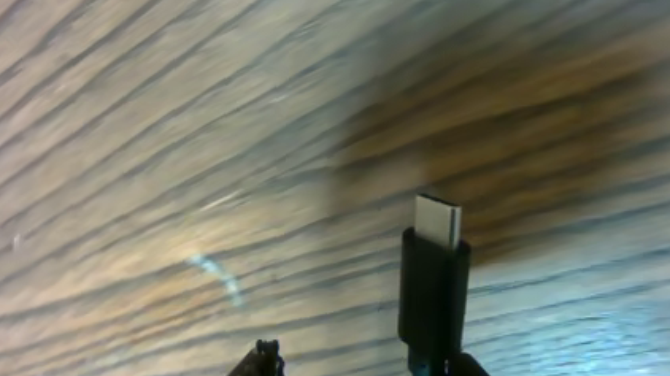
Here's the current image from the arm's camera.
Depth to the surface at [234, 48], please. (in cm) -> 11.6 centimetres
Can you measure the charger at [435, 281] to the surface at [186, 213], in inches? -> 2.7 inches
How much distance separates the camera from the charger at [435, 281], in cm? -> 9.9 centimetres
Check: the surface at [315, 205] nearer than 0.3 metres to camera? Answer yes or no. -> yes
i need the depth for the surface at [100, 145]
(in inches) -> 5.3 inches
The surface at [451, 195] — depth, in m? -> 0.111 metres
